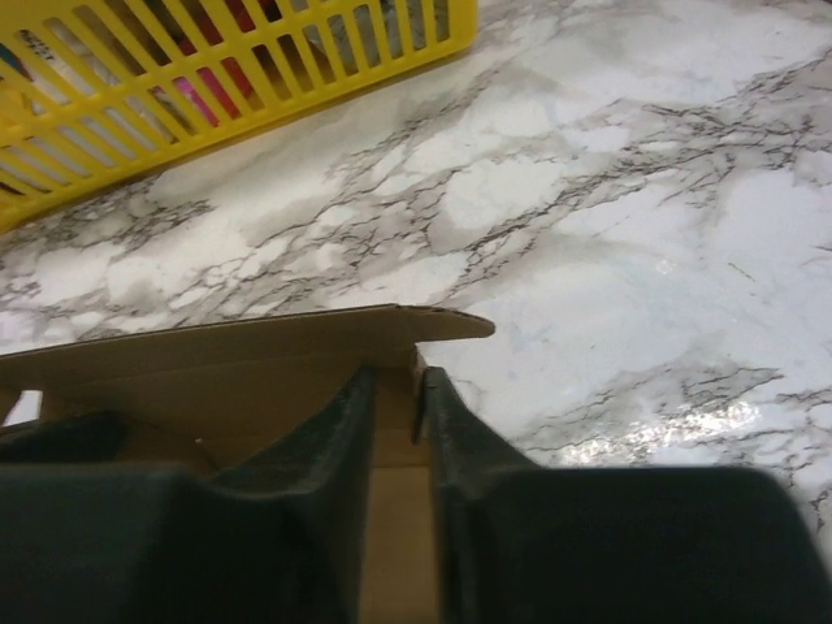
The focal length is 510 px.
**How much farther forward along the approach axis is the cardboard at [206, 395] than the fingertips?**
0.6 centimeters

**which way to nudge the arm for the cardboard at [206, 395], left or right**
left

